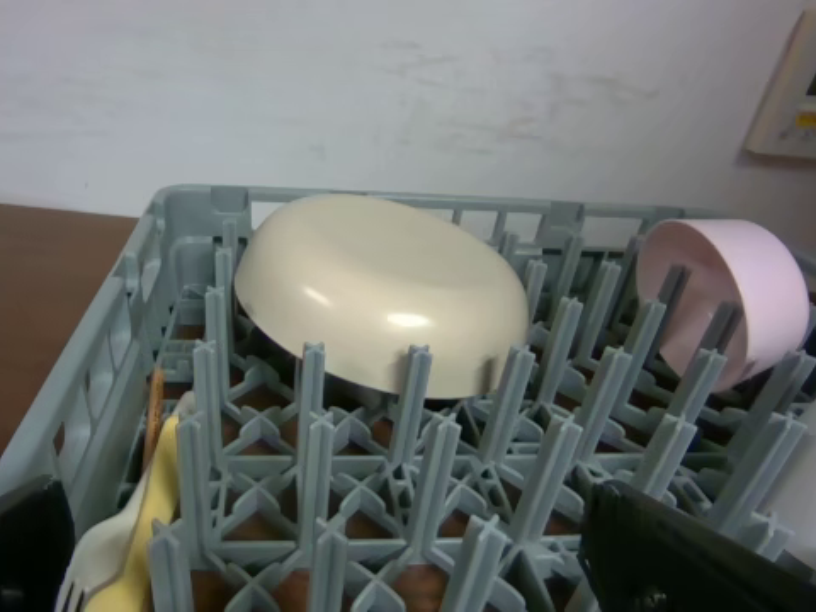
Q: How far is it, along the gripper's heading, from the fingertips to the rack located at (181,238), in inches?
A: 13.9 inches
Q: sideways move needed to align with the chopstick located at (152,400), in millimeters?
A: Left by 107 millimeters
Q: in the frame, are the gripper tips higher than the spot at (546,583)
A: Yes
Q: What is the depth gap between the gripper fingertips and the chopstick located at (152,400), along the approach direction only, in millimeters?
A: 204 millimeters
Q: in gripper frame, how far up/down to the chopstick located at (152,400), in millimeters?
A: Down by 119 millimeters
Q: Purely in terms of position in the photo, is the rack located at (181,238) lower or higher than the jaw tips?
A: Higher
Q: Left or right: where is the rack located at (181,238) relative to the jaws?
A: Left
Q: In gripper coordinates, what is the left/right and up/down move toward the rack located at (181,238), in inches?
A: Left by 4.8 inches / down by 2.6 inches
